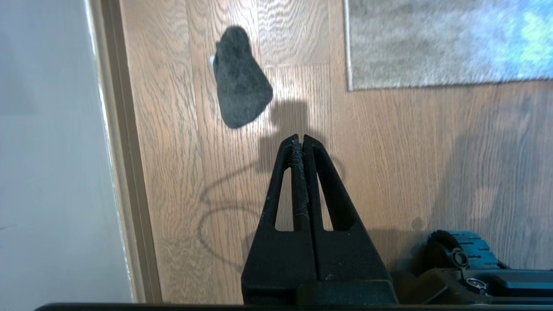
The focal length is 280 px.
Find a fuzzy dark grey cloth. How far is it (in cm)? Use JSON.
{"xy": [244, 89], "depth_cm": 47.9}
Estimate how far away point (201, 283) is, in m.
0.587
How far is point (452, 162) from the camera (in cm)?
54.7
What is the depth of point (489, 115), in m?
0.531
